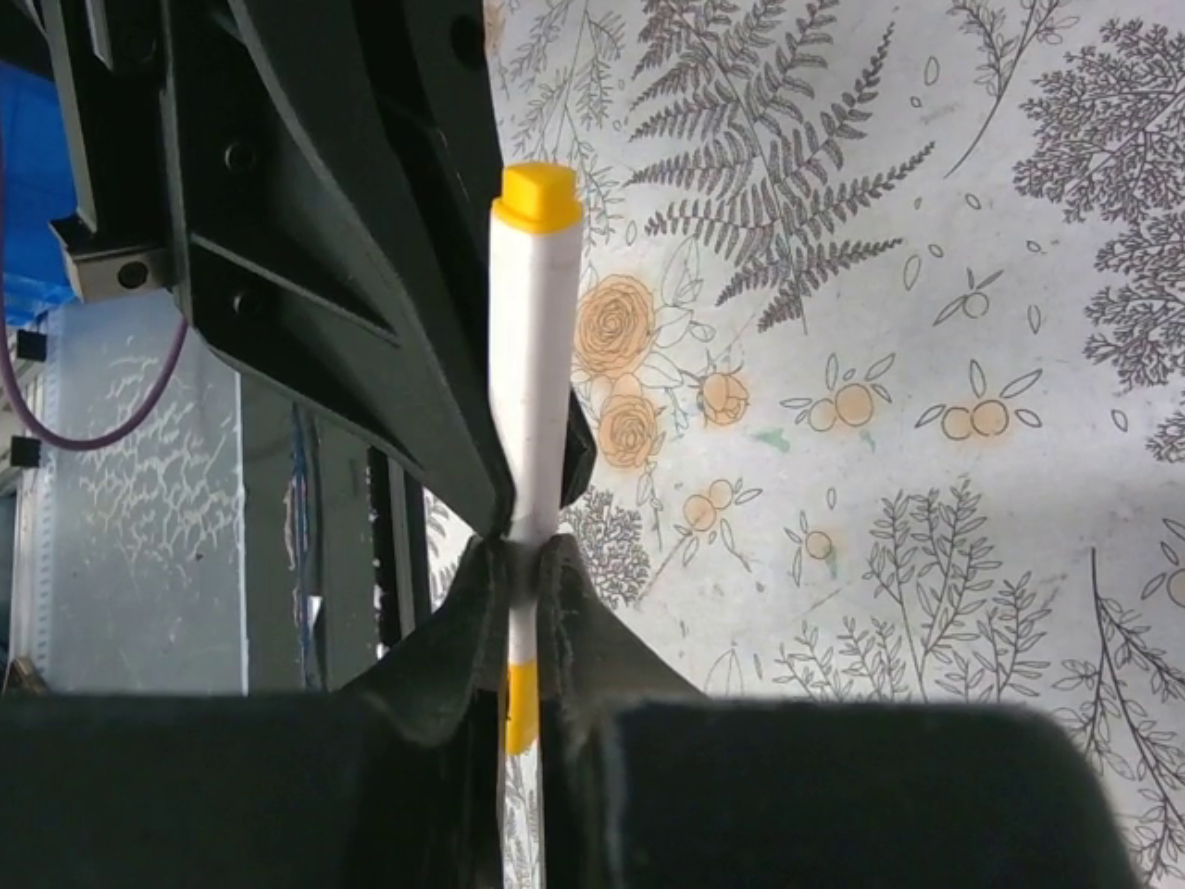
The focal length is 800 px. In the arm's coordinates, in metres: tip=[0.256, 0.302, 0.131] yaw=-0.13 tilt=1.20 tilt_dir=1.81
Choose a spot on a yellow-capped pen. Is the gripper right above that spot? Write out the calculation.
Yellow-capped pen: pixel (536, 217)
Going straight down, the gripper lands at: (813, 567)
Gap right in the image ≈ 0.032 m, after correcting for the viewing angle (in raw pixels, the point is left of the landing spot)
Gap up in the image ≈ 0.045 m
Image right, in the arm's axes = (cos(yaw), sin(yaw)) = (cos(-0.13), sin(-0.13)) = (0.992, -0.130)
Image up, in the arm's axes = (-sin(yaw), cos(yaw)) = (0.130, 0.992)
Move = gap right × image right + gap up × image up = 0.032 × (0.992, -0.130) + 0.045 × (0.130, 0.992) = (0.038, 0.040) m
Target = tip + move = (0.256, 0.302) + (0.038, 0.040) = (0.294, 0.342) m
Length of the move = √(0.038² + 0.040²) = 0.055 m
Lined up (within 0.02 m)? 0.055 ≥ 0.02, so no
